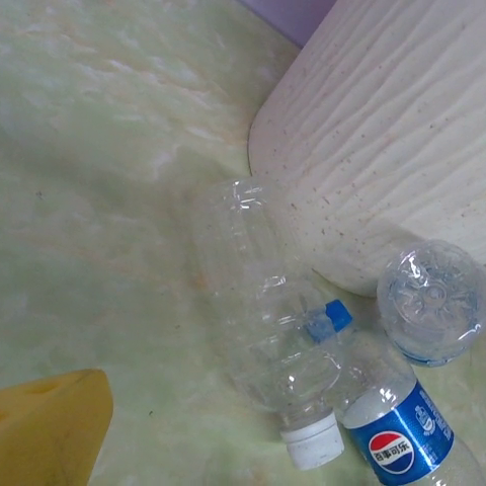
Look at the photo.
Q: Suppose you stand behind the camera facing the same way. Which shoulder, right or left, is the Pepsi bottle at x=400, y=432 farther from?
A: left
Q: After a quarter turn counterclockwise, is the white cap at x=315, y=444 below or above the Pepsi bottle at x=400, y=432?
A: below
